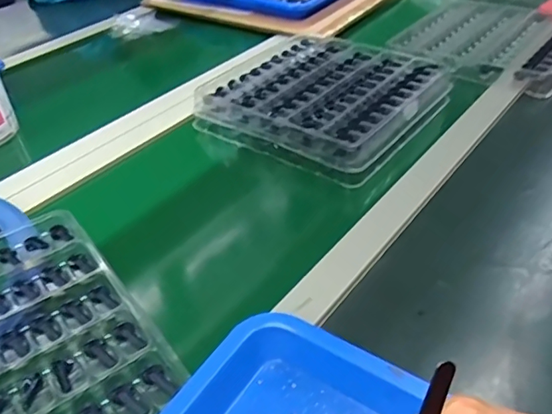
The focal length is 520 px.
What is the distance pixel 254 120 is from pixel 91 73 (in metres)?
1.010

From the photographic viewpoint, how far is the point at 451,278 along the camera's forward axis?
44.7cm

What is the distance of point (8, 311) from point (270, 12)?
27.69 inches

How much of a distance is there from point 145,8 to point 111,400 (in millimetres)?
869

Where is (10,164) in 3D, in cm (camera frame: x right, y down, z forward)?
(-36.9, -6.0, 72.4)

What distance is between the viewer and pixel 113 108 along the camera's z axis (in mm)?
1578

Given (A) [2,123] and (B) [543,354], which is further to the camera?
(A) [2,123]

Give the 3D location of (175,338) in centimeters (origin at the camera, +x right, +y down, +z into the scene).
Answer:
(-21.4, 28.0, 110.4)

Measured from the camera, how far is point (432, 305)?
0.433 meters

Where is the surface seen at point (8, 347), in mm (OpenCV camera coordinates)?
(-203, 106, 393)

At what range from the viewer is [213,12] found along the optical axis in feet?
3.252

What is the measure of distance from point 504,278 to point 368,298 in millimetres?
124

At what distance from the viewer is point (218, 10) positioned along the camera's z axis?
987mm

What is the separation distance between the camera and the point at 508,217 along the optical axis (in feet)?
1.657

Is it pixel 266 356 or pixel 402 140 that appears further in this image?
pixel 402 140

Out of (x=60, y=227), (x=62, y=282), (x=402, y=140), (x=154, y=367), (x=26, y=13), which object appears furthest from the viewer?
(x=26, y=13)

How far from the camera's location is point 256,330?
38.6 centimetres

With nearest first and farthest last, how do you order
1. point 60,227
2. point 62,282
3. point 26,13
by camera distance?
point 62,282 → point 60,227 → point 26,13

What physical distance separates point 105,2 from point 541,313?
3.705 ft

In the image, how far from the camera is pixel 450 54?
0.779 m

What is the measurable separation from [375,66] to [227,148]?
9.38 inches

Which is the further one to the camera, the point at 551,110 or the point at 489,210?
the point at 551,110

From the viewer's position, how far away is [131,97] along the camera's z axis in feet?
5.149
